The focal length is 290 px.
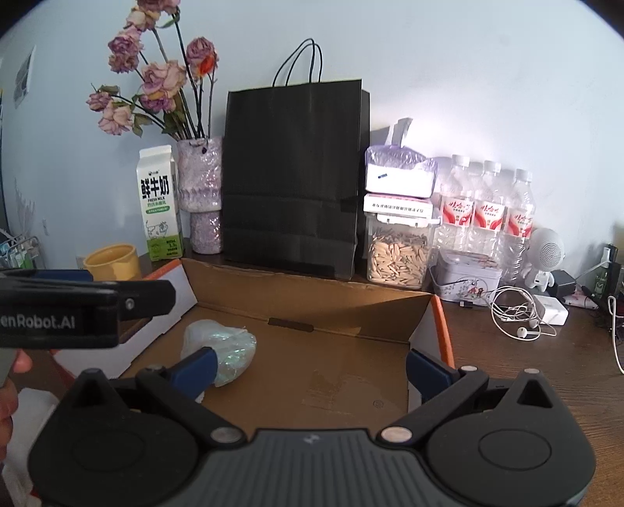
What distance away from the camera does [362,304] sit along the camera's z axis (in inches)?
12.75

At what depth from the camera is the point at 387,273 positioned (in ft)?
1.524

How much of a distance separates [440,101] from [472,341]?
0.416 meters

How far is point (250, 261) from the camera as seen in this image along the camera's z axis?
0.550 meters

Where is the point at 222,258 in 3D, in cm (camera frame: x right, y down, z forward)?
(-18.4, -4.6, 56.9)

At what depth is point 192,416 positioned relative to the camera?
0.060 meters

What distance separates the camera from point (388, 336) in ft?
1.089

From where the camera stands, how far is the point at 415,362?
0.385ft

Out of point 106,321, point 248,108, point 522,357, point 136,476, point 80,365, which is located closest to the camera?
point 136,476

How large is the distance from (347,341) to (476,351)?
0.167 m

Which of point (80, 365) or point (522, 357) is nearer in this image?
point (80, 365)

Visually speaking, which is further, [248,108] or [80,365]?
[248,108]

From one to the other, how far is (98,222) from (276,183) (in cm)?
82.6

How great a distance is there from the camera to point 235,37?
460mm

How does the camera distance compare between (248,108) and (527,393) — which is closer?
(527,393)

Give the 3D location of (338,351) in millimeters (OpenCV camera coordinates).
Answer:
(29, 79, 320)

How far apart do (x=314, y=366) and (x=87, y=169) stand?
108.2 centimetres

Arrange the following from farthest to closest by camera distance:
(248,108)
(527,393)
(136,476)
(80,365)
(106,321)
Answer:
(248,108) → (80,365) → (106,321) → (527,393) → (136,476)

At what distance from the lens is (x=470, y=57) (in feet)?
1.167

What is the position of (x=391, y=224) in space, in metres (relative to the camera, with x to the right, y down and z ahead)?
(0.120, -0.086, 0.428)

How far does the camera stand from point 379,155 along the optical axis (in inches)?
14.84

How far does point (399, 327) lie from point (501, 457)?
28.8 centimetres

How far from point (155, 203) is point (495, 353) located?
628 millimetres
